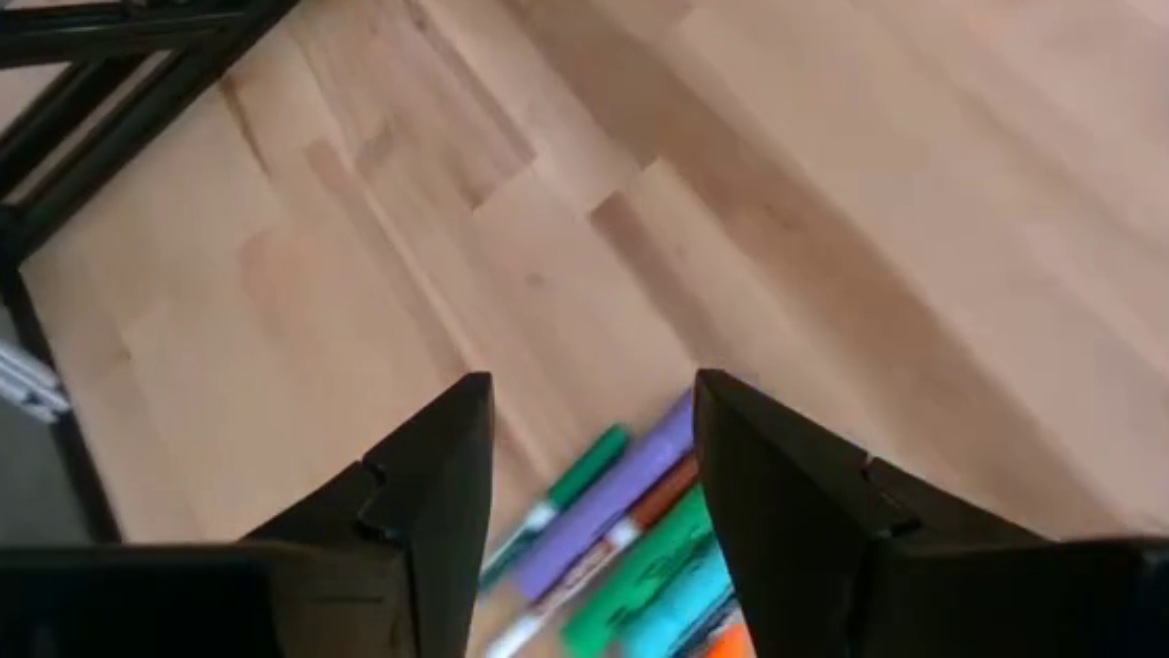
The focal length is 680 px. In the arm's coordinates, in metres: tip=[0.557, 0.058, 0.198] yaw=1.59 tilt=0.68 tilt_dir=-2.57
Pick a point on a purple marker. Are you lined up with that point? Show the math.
Purple marker: at (577, 529)
Where the gripper would land if lowered straight down: (744, 412)
Error right in the picture ≈ -0.069 m
Error up in the picture ≈ -0.049 m
Picture right, in the arm's axes = (cos(yaw), sin(yaw)) = (cos(1.59), sin(1.59)) = (-0.019, 1.000)
Picture up, in the arm's axes = (-sin(yaw), cos(yaw)) = (-1.000, -0.019)
Move = error right × picture right + error up × picture up = -0.069 × (-0.019, 1.000) + (-0.049) × (-1.000, -0.019) = (0.050, -0.068) m
New position = tip + move = (0.557, 0.058) + (0.050, -0.068) = (0.607, -0.010) m
Length of the move = √(0.050² + (-0.068)²) = 0.084 m
Lined up (within 0.02 m)? 0.084 ≥ 0.02, so no
